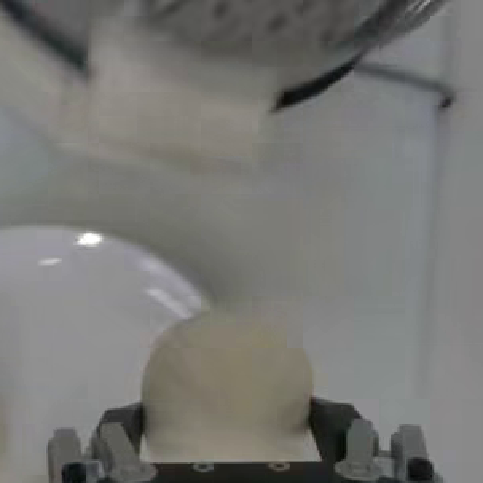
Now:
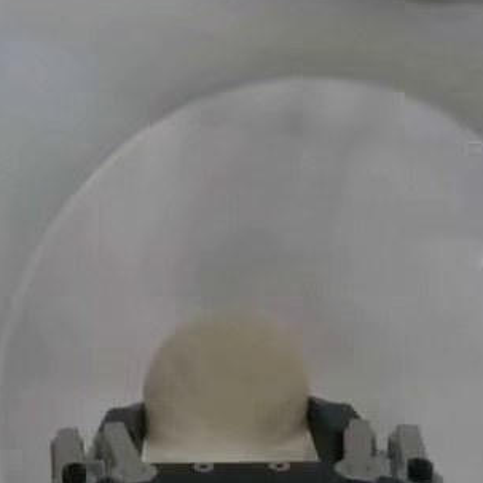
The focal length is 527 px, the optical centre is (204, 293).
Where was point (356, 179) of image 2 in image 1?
[78, 288]
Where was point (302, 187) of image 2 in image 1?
[38, 294]
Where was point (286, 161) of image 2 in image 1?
[24, 278]
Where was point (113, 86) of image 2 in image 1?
out of view
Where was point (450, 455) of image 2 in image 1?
hidden
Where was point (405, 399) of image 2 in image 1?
hidden
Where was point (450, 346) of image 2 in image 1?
hidden
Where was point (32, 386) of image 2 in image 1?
out of view
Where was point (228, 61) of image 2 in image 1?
out of view
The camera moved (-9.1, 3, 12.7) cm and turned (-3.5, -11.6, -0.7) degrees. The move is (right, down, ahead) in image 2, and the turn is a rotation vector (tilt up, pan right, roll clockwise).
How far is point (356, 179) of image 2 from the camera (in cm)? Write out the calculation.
Match in image 1: (78, 288)
Lens distortion: small
Corrected for the turn = (78, 288) rotated by (3.5, 11.6, 0.7) degrees = (187, 255)
Shift in x = 187 - 356 = -169 px
Pixels from centre = 187 - 204 = -17 px
Depth = (focal length * move right - pixels from centre * move ahead) / shift = (527 * (-9.1) - (-17) * 12.7) / (-169) = (-4795.7 - (-215.9)) / (-169) = -4579.8 / (-169) = 27.1 cm
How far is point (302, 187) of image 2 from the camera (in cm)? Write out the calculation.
Match in image 1: (38, 294)
Lens distortion: small
Corrected for the turn = (38, 294) rotated by (3.5, 11.6, 0.7) degrees = (150, 261)
Shift in x = 150 - 302 = -152 px
Pixels from centre = 150 - 204 = -54 px
Depth = (focal length * move right - pixels from centre * move ahead) / shift = (527 * (-9.1) - (-54) * 12.7) / (-152) = (-4795.7 - (-685.8)) / (-152) = -4109.9 / (-152) = 27.0 cm
